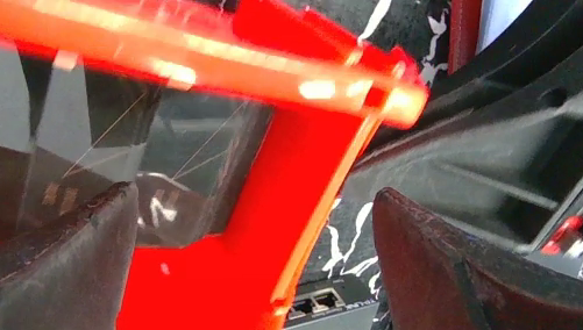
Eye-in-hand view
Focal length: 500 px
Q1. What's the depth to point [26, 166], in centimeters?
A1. 17.2

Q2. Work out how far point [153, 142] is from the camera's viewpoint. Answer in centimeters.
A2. 19.1

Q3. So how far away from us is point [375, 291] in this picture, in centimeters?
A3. 32.4

